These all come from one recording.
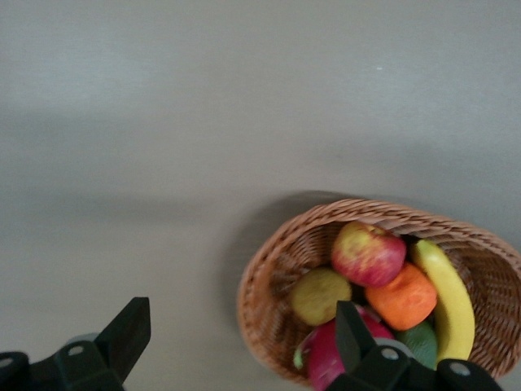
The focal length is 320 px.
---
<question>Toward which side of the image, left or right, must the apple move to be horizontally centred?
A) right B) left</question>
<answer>B</answer>
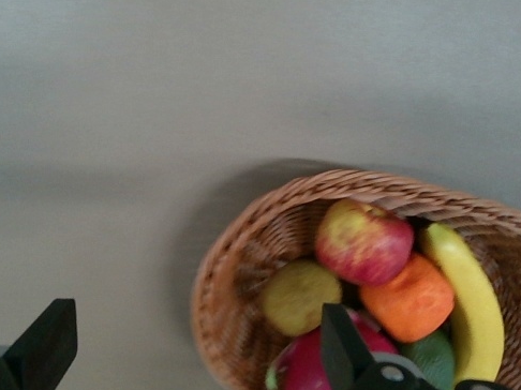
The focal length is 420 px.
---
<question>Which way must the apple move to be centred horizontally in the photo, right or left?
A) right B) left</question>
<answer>B</answer>
